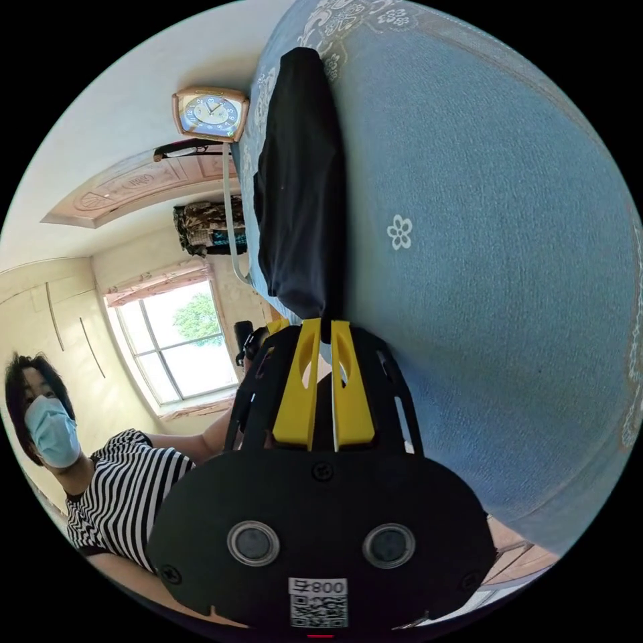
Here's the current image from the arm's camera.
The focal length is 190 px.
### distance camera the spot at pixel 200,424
About 3.23 m.

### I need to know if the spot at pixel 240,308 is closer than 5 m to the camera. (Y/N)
Y.

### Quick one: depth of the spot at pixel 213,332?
About 3.27 m.

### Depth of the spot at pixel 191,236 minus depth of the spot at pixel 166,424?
About -1.11 m.

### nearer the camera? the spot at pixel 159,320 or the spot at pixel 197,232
The spot at pixel 197,232.

